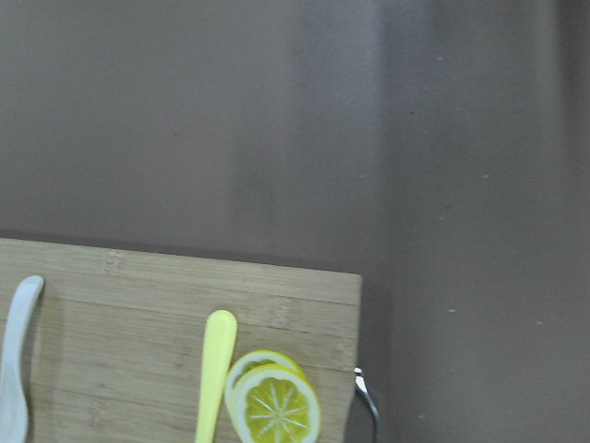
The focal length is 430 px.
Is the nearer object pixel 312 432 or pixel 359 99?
pixel 312 432

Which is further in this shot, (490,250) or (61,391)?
(61,391)

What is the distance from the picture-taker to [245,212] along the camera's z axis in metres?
0.332

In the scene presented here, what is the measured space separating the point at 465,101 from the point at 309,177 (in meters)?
0.124

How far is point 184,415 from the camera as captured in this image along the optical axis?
1.015ft

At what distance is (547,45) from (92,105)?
1.163ft

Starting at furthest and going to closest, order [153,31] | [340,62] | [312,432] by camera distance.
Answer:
[153,31] → [340,62] → [312,432]

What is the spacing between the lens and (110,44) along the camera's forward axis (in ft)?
1.202

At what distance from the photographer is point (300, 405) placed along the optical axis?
281 mm

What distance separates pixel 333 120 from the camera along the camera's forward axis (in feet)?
1.066

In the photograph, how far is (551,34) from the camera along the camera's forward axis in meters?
0.301

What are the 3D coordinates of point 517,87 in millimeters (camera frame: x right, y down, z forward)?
(156, -94, 302)

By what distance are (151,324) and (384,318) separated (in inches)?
6.71

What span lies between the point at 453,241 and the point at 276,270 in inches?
4.95

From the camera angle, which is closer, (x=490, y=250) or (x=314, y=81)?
(x=490, y=250)

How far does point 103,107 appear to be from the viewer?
0.363 meters

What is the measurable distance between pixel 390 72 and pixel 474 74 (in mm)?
59

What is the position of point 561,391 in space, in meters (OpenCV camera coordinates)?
(0.175, 0.111, 0.282)

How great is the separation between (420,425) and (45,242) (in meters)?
0.327

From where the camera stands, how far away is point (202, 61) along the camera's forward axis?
1.145 feet

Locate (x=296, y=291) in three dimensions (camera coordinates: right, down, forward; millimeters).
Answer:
(1, 49, 304)

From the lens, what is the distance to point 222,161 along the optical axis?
33.9 centimetres

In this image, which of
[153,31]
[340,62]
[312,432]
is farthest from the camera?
[153,31]
